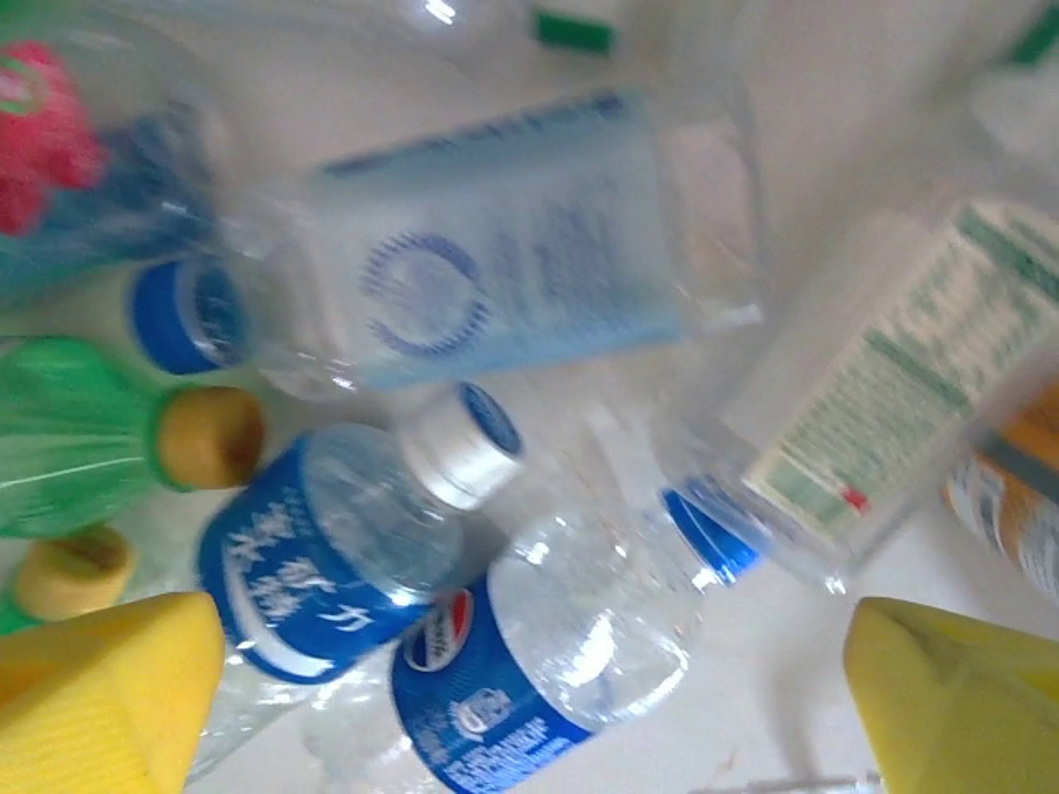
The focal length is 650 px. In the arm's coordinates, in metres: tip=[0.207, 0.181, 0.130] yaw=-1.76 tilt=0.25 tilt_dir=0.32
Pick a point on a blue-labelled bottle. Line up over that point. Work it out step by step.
Blue-labelled bottle: at (538, 654)
Going straight down, the gripper lands at: (579, 412)
Gap right in the image ≈ -0.008 m
Gap up in the image ≈ -0.054 m
Image right, in the arm's axes = (cos(yaw), sin(yaw)) = (cos(-1.76), sin(-1.76)) = (-0.188, -0.982)
Image up, in the arm's axes = (-sin(yaw), cos(yaw)) = (0.982, -0.188)
Move = gap right * image right + gap up * image up = -0.008 * (-0.188, -0.982) + (-0.054) * (0.982, -0.188) = (-0.052, 0.018) m
New position = tip + move = (0.207, 0.181) + (-0.052, 0.018) = (0.155, 0.199) m
Distance to move = sqrt((-0.052)^2 + 0.018^2) = 0.055 m
Lined up before moving (within 0.02 m)? 0.055 >= 0.02, so no
